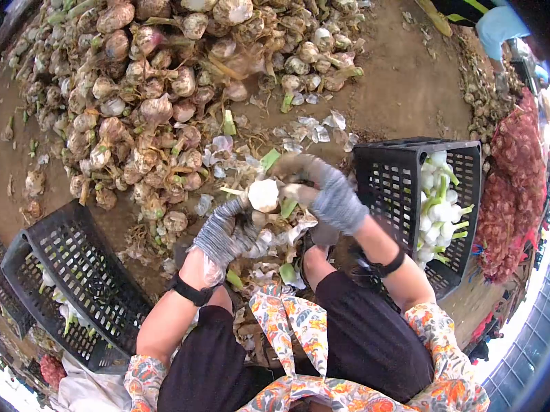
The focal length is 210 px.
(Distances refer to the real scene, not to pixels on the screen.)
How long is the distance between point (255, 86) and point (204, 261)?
0.374 meters

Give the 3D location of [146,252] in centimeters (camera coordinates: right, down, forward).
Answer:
(-33.3, 12.2, 46.8)

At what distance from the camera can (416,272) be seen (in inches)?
11.18

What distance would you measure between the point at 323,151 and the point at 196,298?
0.419m

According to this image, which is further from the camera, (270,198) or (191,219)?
(191,219)

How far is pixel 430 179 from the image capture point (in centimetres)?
43.2

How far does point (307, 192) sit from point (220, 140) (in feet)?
0.831

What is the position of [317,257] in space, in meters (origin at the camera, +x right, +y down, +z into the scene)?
(0.098, 0.118, 0.468)

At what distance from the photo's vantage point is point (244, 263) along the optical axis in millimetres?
529

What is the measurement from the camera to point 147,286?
500 mm

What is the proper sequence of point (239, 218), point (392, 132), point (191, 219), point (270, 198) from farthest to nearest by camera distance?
point (392, 132), point (191, 219), point (239, 218), point (270, 198)

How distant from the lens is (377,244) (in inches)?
10.93

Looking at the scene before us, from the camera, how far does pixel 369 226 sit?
27.3cm

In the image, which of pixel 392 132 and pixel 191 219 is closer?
pixel 191 219

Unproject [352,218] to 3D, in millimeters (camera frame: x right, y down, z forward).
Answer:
(106, 17, 272)

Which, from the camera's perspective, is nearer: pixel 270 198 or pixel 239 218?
pixel 270 198

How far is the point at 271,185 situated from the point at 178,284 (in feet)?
0.651

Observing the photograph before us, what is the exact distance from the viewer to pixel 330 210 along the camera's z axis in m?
0.265

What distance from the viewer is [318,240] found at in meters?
0.492

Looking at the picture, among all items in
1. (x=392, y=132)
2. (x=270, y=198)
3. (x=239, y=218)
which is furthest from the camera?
(x=392, y=132)

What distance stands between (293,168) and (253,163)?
18.6 cm

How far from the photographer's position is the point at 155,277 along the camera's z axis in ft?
1.632

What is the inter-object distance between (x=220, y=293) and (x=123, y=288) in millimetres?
281
